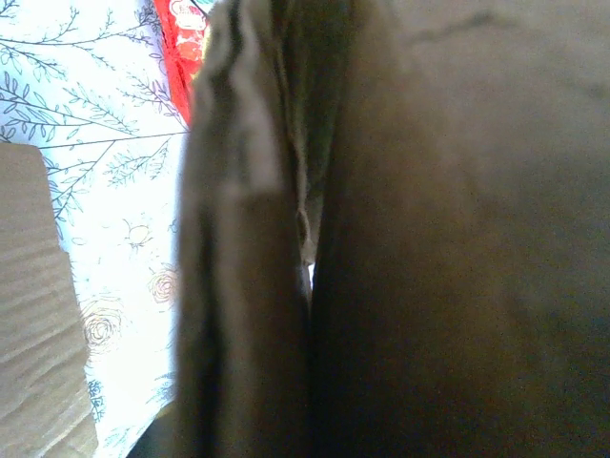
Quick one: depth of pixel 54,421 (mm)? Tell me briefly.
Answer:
Along the camera's viewing axis, pixel 54,421 is 170 millimetres out.
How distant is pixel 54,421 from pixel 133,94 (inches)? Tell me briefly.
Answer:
The distance separating pixel 133,94 and pixel 54,421 is roughly 6.6 inches.
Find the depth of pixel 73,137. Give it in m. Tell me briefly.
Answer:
The camera is separated from pixel 73,137 by 0.177 metres.
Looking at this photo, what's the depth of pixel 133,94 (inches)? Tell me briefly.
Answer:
Along the camera's viewing axis, pixel 133,94 is 8.1 inches out.
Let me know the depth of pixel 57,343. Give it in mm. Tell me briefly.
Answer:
Pixel 57,343 appears at a camera distance of 170 millimetres.
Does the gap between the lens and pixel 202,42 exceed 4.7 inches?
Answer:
Yes.
